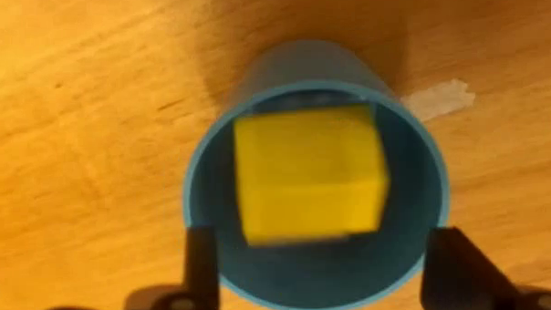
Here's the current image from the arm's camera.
For the log: distance between the pale scrap at pixel (440, 100) and the block at pixel (309, 175)?
A) 4.0 inches
B) 1.9 inches
C) 1.3 inches
D) 2.8 inches
A
Depth estimate for the pale scrap at pixel (440, 100), please.
A) 11.1 inches
B) 6.3 inches
A
Tell me how far into the scene pixel (285, 228) sits, measured from the camera.
A) 29.0 inches
B) 15.3 inches
C) 8.1 inches
C
I'm trying to figure out if pixel (540, 116) or pixel (327, 276) is closer to the camera. Which?
A) pixel (327, 276)
B) pixel (540, 116)
A
In terms of distance from the camera, by what margin does pixel (8, 135) exceed the block at pixel (309, 175)?
A) 4.2 inches
B) 2.4 inches
A
Would you say pixel (304, 179) sits under 16 inches away from the camera?
A) No
B) Yes
B
Find the real distance, not the image one, between pixel (352, 284) and pixel (285, 228).
A) 0.2 inches
B) 1.1 inches
C) 0.1 inches
D) 0.5 inches
B
For my depth test, please say which of pixel (417, 108) and pixel (352, 284) is the farther object.
A) pixel (352, 284)
B) pixel (417, 108)
B
